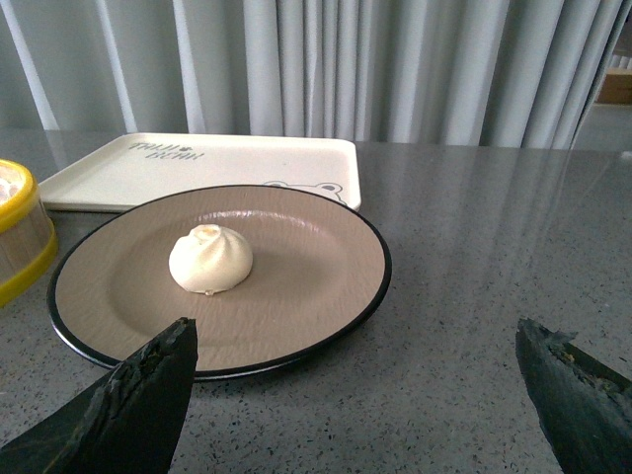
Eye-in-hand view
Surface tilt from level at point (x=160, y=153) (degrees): 1
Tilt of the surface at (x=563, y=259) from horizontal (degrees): 0
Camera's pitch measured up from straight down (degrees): 61
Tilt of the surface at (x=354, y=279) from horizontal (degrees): 25
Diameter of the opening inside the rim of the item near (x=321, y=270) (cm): 20.4
